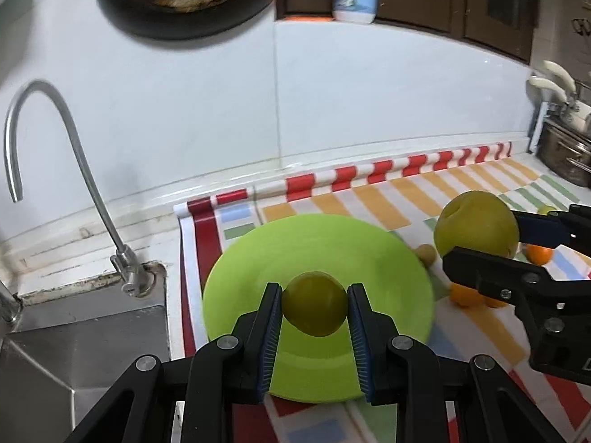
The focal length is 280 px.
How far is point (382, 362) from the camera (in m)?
0.074
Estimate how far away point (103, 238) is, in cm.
31.0
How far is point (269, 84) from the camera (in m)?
0.310
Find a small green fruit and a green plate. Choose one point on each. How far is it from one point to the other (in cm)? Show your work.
Small green fruit: at (315, 310), depth ~ 11.0 cm
Green plate: at (246, 275), depth ~ 27.6 cm
Difference in the image plane ~ 7.4 cm
Depth difference = 27.6 - 11.0 = 16.6 cm
Distance = sqrt(difference in the image plane**2 + depth difference**2) = sqrt(7.4**2 + 16.6**2) = 18.2 cm
